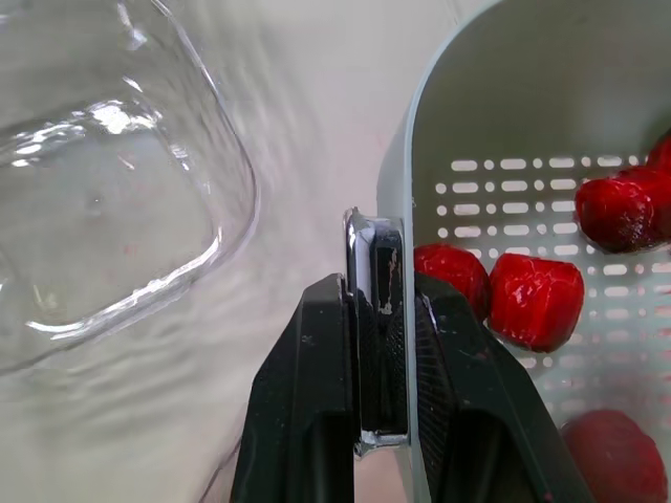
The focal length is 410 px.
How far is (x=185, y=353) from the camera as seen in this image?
0.230 metres

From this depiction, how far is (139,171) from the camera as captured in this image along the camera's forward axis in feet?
0.796

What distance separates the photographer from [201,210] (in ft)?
0.814

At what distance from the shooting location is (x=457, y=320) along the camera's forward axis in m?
0.069

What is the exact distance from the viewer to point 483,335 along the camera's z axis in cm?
6.6

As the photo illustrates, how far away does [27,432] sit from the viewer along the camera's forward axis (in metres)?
0.207

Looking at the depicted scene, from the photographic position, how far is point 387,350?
7.4 centimetres

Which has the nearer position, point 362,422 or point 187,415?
point 362,422

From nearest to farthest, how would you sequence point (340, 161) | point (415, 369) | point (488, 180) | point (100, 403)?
point (415, 369) < point (488, 180) < point (100, 403) < point (340, 161)

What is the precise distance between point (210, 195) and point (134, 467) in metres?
0.157

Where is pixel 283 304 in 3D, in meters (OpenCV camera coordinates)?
(-0.033, 0.032, 0.248)

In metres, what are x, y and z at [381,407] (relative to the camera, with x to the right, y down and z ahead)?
(0.008, 0.028, 0.072)

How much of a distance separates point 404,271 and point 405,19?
0.295m

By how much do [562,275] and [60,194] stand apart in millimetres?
253

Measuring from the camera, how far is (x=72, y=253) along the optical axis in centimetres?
22.6

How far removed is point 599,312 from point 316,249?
0.158 meters

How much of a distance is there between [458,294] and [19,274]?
241 millimetres

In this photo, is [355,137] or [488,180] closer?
[488,180]

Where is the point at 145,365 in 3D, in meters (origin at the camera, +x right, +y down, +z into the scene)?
(-0.106, 0.063, 0.224)

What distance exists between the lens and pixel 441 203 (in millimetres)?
136

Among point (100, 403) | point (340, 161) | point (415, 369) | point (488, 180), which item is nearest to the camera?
point (415, 369)

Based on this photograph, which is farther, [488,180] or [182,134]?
[182,134]

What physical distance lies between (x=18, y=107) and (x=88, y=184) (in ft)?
0.191
